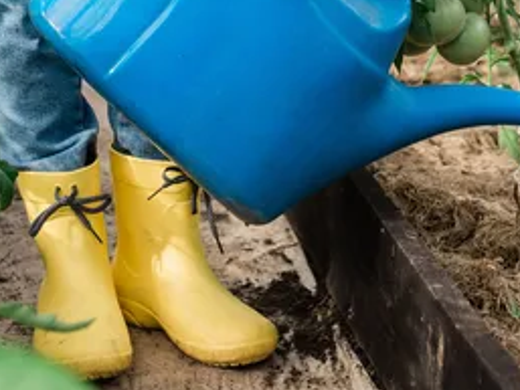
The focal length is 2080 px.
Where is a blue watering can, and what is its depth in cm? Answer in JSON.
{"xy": [253, 27], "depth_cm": 210.9}
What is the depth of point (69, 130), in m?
2.53
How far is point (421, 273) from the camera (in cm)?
231.5
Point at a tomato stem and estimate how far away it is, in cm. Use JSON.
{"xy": [506, 21], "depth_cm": 245.8}
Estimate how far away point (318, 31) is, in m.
2.12
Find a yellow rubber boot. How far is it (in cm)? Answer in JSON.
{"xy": [75, 271], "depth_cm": 246.3}
